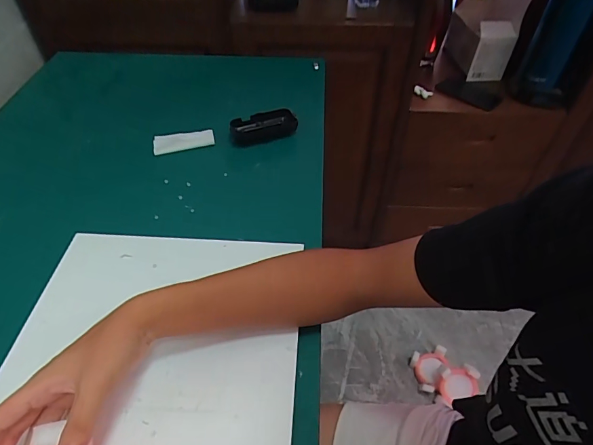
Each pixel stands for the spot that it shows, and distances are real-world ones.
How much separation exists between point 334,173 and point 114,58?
0.619 meters

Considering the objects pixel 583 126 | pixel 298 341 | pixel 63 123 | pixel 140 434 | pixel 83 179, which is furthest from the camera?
pixel 583 126

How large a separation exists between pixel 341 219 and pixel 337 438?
0.806 m

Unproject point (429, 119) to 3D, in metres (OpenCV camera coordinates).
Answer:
(0.336, -0.261, 1.009)

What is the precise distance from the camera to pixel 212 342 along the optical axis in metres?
0.425

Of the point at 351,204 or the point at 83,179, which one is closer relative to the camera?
the point at 83,179

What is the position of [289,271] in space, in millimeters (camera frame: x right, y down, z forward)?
(-7, 50, 410)

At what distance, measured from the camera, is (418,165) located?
113.9 cm

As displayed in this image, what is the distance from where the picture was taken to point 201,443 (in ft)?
1.173

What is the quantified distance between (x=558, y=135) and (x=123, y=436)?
45.12 inches

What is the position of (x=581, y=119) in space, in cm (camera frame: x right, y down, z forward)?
(71.9, -26.1, 100.8)

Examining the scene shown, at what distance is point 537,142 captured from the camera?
3.438ft

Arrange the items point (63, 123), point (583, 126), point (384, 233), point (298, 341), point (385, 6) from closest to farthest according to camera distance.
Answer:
1. point (298, 341)
2. point (63, 123)
3. point (385, 6)
4. point (583, 126)
5. point (384, 233)

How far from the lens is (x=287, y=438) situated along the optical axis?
364 mm

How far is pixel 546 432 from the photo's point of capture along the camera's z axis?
268 millimetres

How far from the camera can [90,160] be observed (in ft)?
2.036

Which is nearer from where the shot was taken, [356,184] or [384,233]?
[356,184]

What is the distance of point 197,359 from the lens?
1.345 feet

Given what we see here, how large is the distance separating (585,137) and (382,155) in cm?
51.9

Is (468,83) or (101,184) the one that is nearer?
(101,184)

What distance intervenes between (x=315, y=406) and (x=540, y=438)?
0.633 feet

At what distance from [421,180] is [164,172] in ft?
2.614

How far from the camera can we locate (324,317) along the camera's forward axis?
42.4cm
